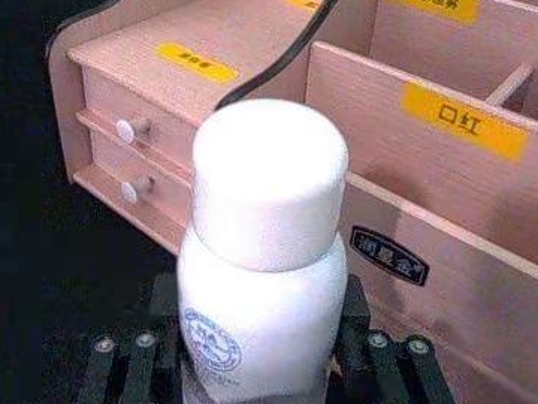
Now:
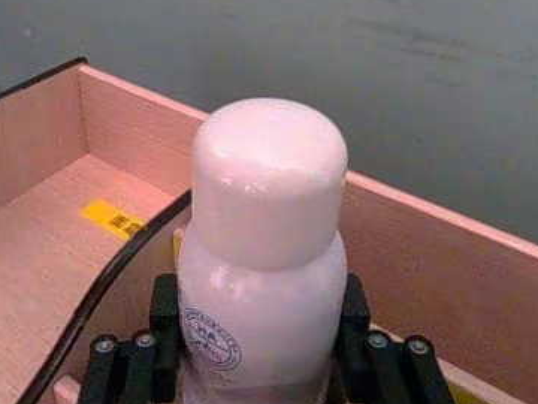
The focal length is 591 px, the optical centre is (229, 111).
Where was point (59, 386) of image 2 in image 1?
[315, 42]
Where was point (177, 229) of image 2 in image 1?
out of view
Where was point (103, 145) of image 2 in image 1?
out of view
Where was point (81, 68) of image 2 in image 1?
out of view
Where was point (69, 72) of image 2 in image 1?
out of view
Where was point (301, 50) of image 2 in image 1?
out of view
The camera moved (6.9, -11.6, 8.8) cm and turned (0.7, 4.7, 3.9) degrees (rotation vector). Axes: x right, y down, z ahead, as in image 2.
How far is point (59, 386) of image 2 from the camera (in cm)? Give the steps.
Match in image 1: (315, 42)
Lens distortion: small
With the camera's turn undone = (315, 42) rotated by (-0.7, -4.7, -3.9) degrees = (261, 46)
Disparity in y = 46 - 386 = -340 px
Pixels from centre = 46 - 111 = -65 px
Depth = (focal length × move down - pixels from centre × move ahead) / disparity = (591 × (-11.6) - (-65) × 8.8) / (-340) = (-6855.6 - (-572)) / (-340) = -6283.6 / (-340) = 18.5 cm
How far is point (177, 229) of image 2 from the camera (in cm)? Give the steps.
Match in image 1: out of view, so can't triangulate
Depth by eye ≈ 21.5 cm
